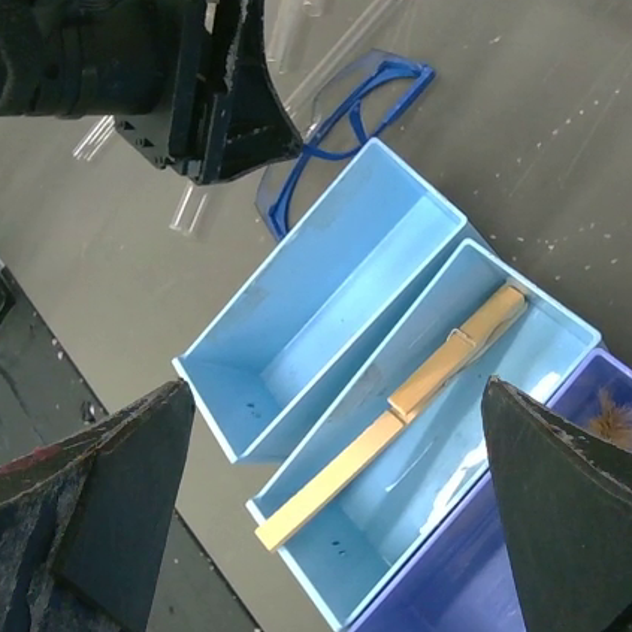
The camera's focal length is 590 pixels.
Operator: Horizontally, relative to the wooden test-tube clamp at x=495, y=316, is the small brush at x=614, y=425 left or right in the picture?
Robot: Right
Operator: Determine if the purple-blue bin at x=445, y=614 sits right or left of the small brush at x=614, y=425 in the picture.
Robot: Left
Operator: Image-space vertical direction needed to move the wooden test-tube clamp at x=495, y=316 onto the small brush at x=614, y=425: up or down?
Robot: Down
